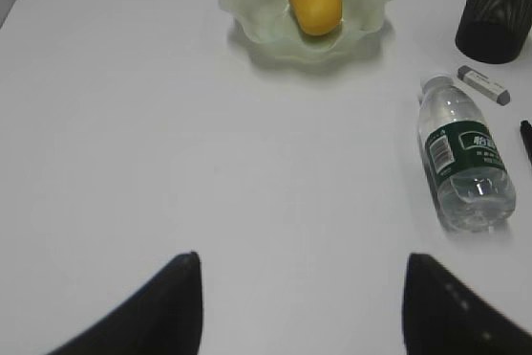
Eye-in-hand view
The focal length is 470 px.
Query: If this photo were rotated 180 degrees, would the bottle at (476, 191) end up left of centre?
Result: yes
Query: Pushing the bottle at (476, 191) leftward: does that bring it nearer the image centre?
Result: yes
